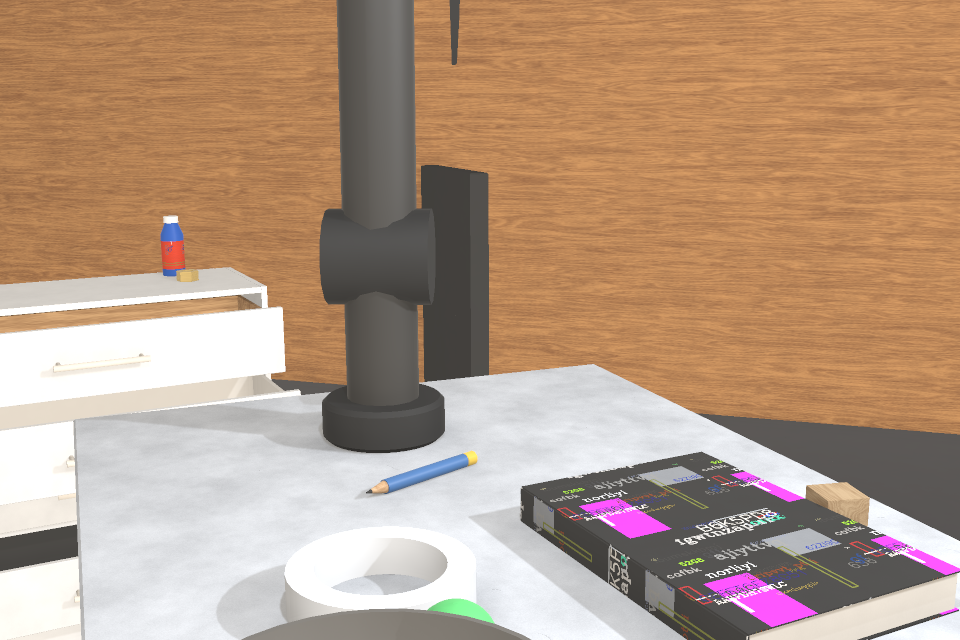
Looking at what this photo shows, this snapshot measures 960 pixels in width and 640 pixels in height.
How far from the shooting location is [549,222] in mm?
3627

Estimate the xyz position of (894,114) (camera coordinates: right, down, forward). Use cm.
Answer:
(129.5, -64.2, 323.1)

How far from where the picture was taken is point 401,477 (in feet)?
2.518

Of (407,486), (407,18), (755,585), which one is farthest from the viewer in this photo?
(407,18)

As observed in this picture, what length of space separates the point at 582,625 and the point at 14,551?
1799 mm

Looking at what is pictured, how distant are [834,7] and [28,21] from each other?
9.931 feet

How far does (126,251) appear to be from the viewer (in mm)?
4170

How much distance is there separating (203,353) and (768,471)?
4.216 feet

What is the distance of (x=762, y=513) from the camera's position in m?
0.658

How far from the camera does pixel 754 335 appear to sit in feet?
11.462

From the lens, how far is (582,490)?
699 millimetres

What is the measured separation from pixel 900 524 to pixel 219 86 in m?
3.590

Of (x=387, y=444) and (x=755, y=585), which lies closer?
(x=755, y=585)

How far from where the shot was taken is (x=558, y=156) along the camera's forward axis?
3572 millimetres

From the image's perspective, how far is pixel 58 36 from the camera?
13.345 feet

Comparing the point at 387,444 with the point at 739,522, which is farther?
the point at 387,444

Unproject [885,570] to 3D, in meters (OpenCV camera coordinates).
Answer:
(0.226, 0.140, 0.577)
